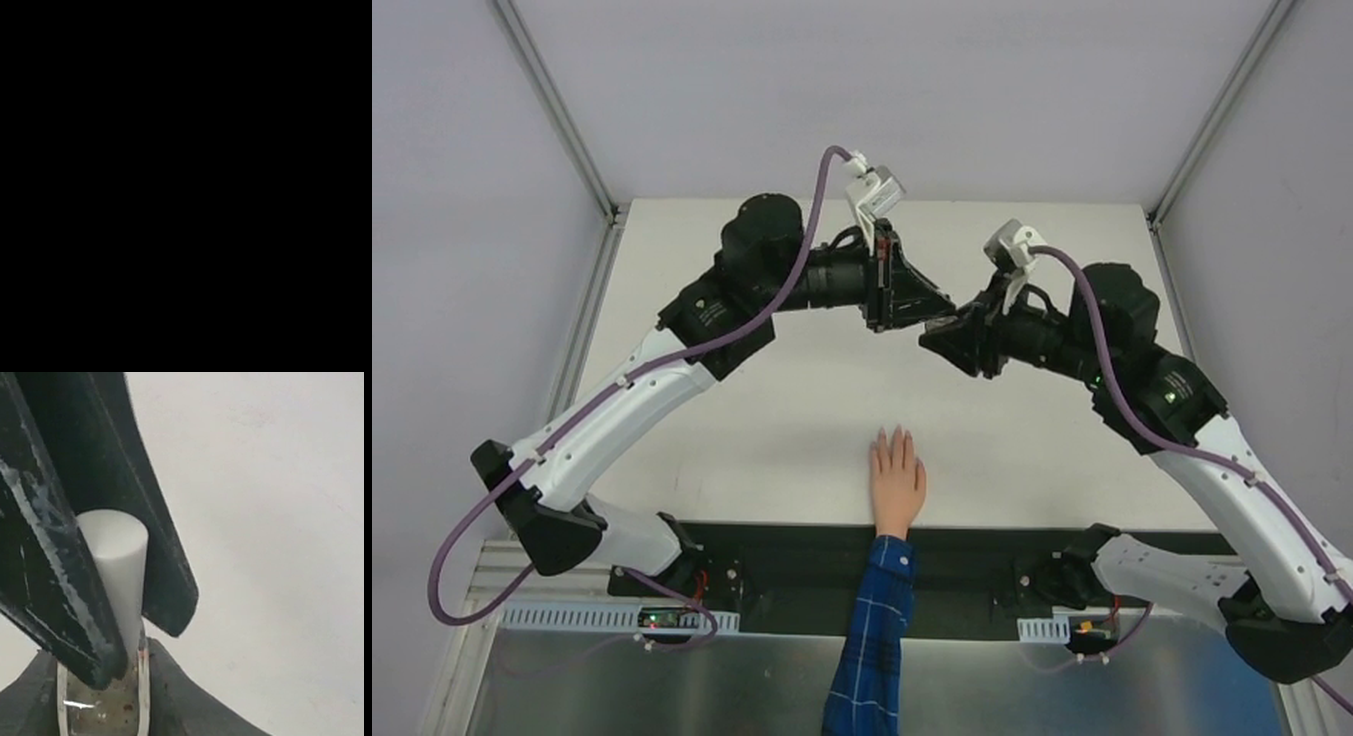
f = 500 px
The range from the camera to point (283, 450) is 26 inches.
Of the two, point (80, 515) and point (196, 414), the one nearest the camera is point (80, 515).
Point (66, 436) has a depth from the camera of 4 inches.
The photo places the white cylindrical cap at (117, 566) at a depth of 4 inches.
Of point (220, 488) and point (100, 530), the one with the larger depth is point (220, 488).
The camera is separated from point (274, 648) by 20 inches.
